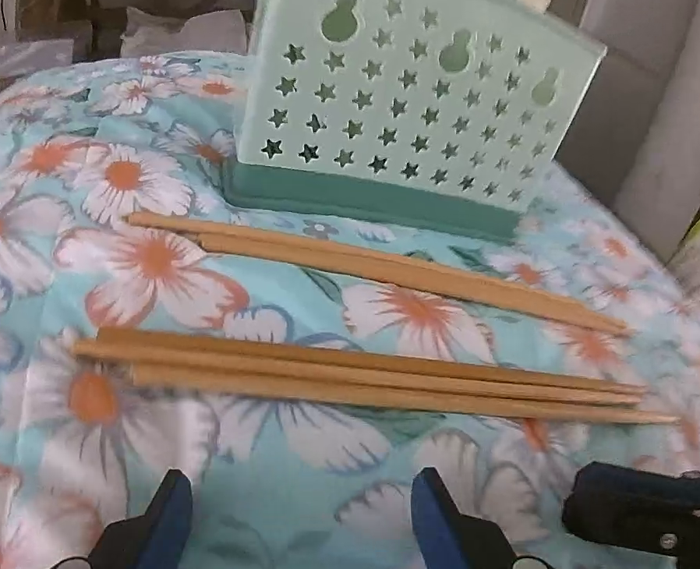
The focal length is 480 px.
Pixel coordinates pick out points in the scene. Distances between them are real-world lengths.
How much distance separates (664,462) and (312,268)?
17.8 centimetres

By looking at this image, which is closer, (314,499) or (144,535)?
(144,535)

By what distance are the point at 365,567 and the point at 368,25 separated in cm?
20.6

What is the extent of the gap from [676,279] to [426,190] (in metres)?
1.41

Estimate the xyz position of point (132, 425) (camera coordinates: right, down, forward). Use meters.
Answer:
(-0.059, 0.037, 0.117)

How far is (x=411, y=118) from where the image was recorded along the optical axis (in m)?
0.23

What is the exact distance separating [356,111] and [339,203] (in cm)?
5.1

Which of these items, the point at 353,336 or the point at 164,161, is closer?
the point at 353,336

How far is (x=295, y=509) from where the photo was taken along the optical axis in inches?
4.45

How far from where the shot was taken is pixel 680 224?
1782 mm

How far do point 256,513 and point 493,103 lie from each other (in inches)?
8.70

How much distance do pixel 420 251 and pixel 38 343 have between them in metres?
0.18

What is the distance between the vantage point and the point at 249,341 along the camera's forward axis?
0.15 metres

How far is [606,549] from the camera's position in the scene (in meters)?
0.13

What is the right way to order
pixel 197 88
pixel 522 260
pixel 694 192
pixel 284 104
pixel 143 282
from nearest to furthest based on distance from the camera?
pixel 143 282
pixel 284 104
pixel 522 260
pixel 197 88
pixel 694 192

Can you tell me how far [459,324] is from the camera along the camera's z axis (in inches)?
7.59

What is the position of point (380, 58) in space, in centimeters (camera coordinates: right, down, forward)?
(1.6, -10.6, 20.5)

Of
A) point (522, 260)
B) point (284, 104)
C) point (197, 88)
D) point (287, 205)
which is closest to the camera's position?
point (284, 104)

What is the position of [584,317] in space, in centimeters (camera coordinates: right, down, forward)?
(12.7, 1.4, 23.7)

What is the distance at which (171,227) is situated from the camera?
0.629 feet

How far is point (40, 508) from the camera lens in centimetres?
8.9

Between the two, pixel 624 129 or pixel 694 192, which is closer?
pixel 694 192

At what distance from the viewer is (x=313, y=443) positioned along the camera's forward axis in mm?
131
